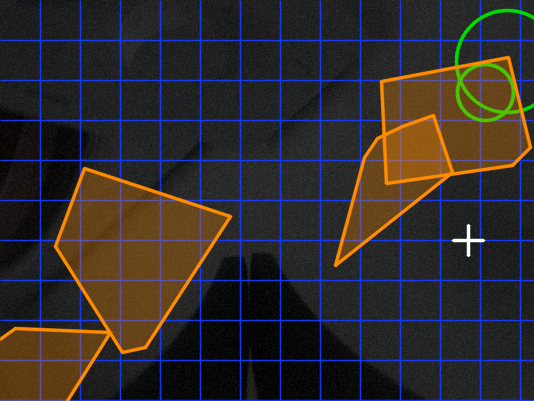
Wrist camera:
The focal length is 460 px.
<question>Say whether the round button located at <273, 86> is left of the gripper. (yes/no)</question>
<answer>No.</answer>
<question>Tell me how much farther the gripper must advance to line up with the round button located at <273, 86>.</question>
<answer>122 mm.</answer>
